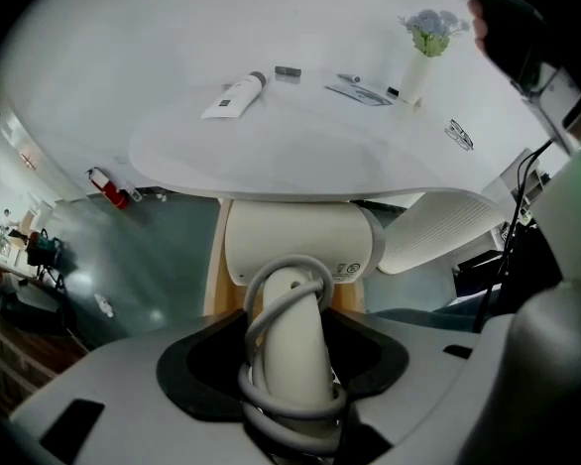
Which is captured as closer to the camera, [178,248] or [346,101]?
[346,101]

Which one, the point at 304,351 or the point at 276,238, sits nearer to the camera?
the point at 304,351

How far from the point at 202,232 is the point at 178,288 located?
1.243 ft

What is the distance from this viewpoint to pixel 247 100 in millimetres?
153

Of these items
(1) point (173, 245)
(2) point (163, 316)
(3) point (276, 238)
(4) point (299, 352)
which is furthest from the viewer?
(1) point (173, 245)

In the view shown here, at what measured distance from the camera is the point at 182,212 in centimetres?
94.0

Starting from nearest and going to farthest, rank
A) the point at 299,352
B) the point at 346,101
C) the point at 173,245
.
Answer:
the point at 299,352
the point at 346,101
the point at 173,245

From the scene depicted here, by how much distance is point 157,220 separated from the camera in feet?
2.957

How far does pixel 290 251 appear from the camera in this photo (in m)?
0.090

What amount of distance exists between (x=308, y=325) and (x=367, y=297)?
35.68 inches

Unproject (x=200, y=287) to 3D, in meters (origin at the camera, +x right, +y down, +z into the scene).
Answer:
(-0.515, 0.315, 0.751)

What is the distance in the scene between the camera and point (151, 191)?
0.990 meters

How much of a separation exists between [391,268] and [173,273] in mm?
1313

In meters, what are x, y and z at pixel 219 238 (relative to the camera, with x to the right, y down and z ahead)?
(-0.108, 0.009, 0.214)

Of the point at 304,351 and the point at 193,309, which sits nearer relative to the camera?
the point at 304,351

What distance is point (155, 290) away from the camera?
2.299 feet

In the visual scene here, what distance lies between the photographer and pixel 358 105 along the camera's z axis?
20.3cm

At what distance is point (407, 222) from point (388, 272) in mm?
360

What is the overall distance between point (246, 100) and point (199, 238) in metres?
0.917

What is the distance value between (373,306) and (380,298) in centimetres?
6.8

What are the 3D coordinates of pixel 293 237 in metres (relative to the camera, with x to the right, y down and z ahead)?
(0.002, 0.003, 0.090)

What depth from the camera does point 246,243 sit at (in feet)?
0.293

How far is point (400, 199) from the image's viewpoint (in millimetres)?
1005
